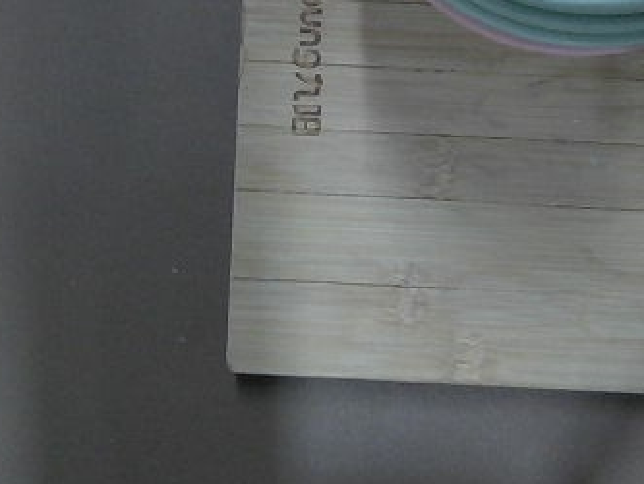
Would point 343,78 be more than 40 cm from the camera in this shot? no
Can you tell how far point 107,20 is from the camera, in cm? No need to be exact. about 32 cm
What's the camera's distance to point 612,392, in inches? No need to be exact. about 12 in
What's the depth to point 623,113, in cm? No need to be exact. about 30 cm
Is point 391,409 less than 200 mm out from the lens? no
